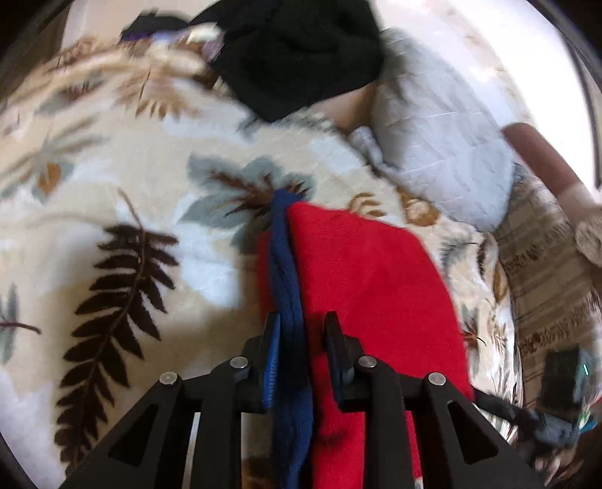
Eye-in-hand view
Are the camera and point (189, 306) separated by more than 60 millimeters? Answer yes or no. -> yes
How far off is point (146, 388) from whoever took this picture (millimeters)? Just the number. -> 98
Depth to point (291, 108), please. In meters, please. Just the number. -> 0.334
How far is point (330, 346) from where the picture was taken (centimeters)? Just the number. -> 9.1
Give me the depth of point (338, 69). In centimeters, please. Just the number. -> 31.9
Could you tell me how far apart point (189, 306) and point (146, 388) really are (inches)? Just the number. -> 2.5
